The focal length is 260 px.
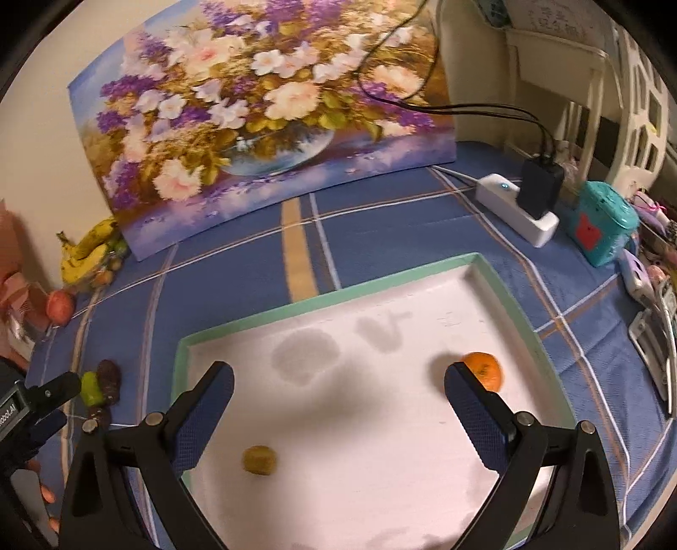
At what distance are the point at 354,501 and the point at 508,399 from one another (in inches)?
5.45

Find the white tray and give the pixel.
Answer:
(321, 292)

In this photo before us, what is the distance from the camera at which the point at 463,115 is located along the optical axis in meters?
0.390

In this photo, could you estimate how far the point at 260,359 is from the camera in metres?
0.220

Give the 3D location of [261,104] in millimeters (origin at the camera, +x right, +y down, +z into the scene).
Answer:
(-103, -254, 276)

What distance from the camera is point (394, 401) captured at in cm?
18.0

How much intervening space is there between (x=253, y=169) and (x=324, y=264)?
0.640ft

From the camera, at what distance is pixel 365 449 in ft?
0.528

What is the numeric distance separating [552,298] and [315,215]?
302 mm

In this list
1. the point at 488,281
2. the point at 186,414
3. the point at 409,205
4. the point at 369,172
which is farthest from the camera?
the point at 369,172

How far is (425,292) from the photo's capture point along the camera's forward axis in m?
0.231

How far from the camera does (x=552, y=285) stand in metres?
0.204

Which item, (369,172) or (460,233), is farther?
(369,172)

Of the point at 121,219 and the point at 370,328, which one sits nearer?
the point at 370,328

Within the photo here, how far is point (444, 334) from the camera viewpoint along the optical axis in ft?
0.670

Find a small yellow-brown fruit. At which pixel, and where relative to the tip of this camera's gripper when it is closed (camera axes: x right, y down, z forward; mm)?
(259, 460), offset (-56, 83, 20)

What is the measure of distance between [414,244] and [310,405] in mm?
192

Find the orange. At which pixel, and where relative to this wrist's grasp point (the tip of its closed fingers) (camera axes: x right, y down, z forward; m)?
(485, 370), offset (0.098, 0.017, 0.018)

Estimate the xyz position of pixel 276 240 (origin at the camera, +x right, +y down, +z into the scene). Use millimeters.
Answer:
(-76, -62, 312)

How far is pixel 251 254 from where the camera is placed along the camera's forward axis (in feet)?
1.005
